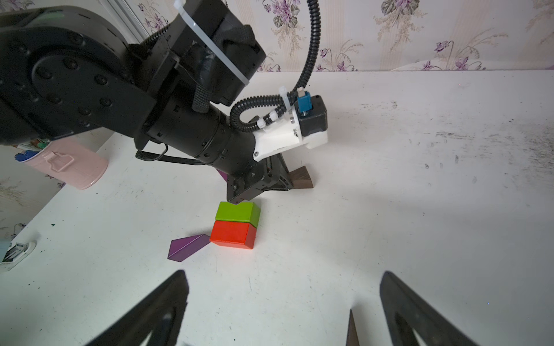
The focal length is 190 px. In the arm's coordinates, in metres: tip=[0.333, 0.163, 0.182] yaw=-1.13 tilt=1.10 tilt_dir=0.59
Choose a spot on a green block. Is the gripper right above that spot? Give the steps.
Green block: pixel (245, 212)
Going straight down, the gripper lands at: (319, 305)
Error right in the image ≈ -0.095 m
Error up in the image ≈ 0.110 m
Image right, in the arm's axes = (cos(yaw), sin(yaw)) = (cos(-1.13), sin(-1.13)) = (0.427, -0.904)
Image up, in the arm's axes = (-sin(yaw), cos(yaw)) = (0.904, 0.427)
Move = error right · image right + error up · image up = -0.095 · (0.427, -0.904) + 0.110 · (0.904, 0.427) = (0.059, 0.133) m
Target = tip + move = (0.333, 0.163) + (0.059, 0.133) = (0.392, 0.296) m
Length of the move = √(0.059² + 0.133²) = 0.145 m
Lined up (within 0.02 m)? 0.145 ≥ 0.02, so no
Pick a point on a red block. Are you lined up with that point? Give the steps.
Red block: pixel (233, 234)
Going straight down, the gripper lands at: (319, 305)
Error right in the image ≈ -0.110 m
Error up in the image ≈ 0.078 m
Image right, in the arm's axes = (cos(yaw), sin(yaw)) = (cos(-1.13), sin(-1.13)) = (0.427, -0.904)
Image up, in the arm's axes = (-sin(yaw), cos(yaw)) = (0.904, 0.427)
Move = error right · image right + error up · image up = -0.110 · (0.427, -0.904) + 0.078 · (0.904, 0.427) = (0.024, 0.133) m
Target = tip + move = (0.333, 0.163) + (0.024, 0.133) = (0.357, 0.296) m
Length of the move = √(0.024² + 0.133²) = 0.135 m
Lined up (within 0.02 m)? 0.135 ≥ 0.02, so no
